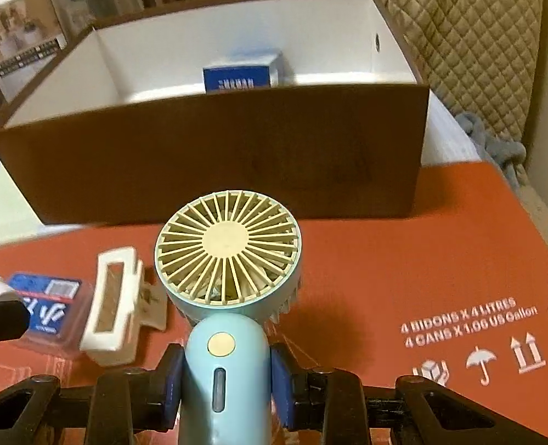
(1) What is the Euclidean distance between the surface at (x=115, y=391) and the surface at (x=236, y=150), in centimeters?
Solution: About 22.1 cm
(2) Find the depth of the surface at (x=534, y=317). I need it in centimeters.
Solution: About 24.5 cm
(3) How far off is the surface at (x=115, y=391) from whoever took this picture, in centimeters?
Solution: About 7.8 cm
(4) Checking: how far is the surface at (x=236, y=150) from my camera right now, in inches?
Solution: About 11.1 in
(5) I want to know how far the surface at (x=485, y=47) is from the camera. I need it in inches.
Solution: About 26.4 in
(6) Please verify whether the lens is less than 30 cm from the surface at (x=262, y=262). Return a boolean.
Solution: True
